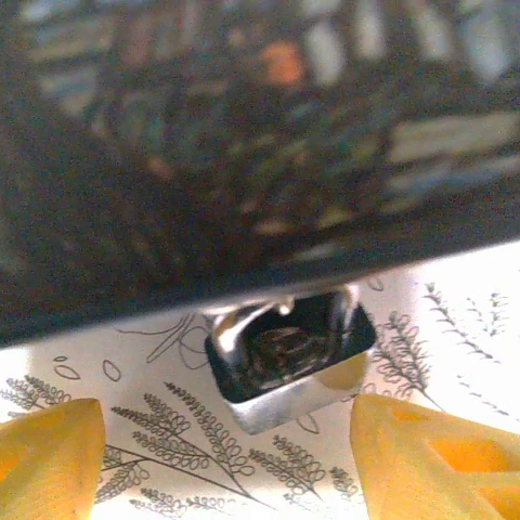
Aiming the tool tip at the padlock located at (285, 356) without moving forward requires 10 millimeters to the right and 22 millimeters up.
